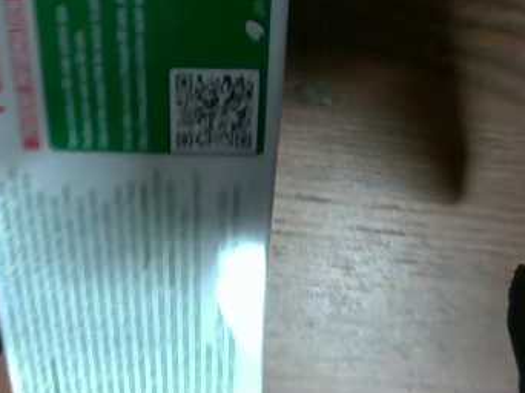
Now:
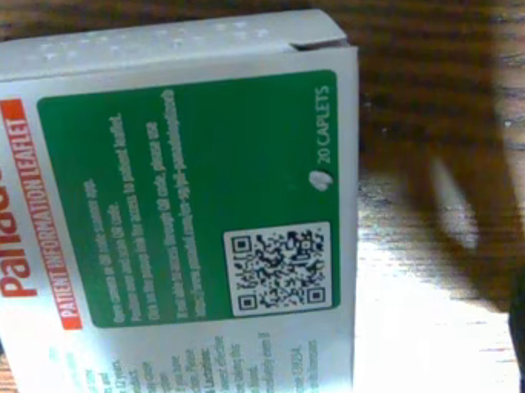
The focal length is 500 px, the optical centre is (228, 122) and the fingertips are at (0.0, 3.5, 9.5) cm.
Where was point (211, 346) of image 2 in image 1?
[150, 180]
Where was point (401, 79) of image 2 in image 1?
out of view
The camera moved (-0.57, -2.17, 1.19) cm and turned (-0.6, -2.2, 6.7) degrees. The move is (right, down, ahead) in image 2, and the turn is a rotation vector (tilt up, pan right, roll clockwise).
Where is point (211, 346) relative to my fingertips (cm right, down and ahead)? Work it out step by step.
In image 1: (150, 180)
Lens distortion: small
Corrected for the turn = (150, 180) rotated by (0.6, 2.2, -6.7) degrees = (177, 182)
Parallax in y = 182 − 346 = -164 px
Pixels from centre = 182 − 122 = 60 px
Depth = (focal length × move down − pixels from centre × move ahead) / parallax = (500 × (-2.17) − 60 × 1.19) / (-164) = (-1085 − 71.4) / (-164) = -1156.4 / (-164) = 7.1 cm
Right of the camera = (x − centre x) × depth / focal length = (211 − 228) × 7.1 / 500 = -0.2 cm
Down from the camera = (y − centre y) × depth / focal length = (346 − 122) × 7.1 / 500 = 3.2 cm
Offset = (right, down, depth) − fingertips = (-0.2, 3.2, 7.1) − (0.0, 3.5, 9.5) = (-0.2, -0.3, -2.4) cm
Between the fingers? maybe
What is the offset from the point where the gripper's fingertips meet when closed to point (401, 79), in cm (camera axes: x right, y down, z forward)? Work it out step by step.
In image 1: out of view, so can't triangulate
Depth by eye ≈ 8.1 cm
Right of the camera = (x − centre x) × depth / focal length = (401 − 228) × 8.1 / 500 = 2.8 cm
Down from the camera = (y − centre y) × depth / focal length = (79 − 122) × 8.1 / 500 = -0.7 cm
Offset = (right, down, depth) − fingertips = (2.8, -0.7, 8.1) − (0.0, 3.5, 9.5) = (2.8, -4.2, -1.4) cm
Between the fingers? no
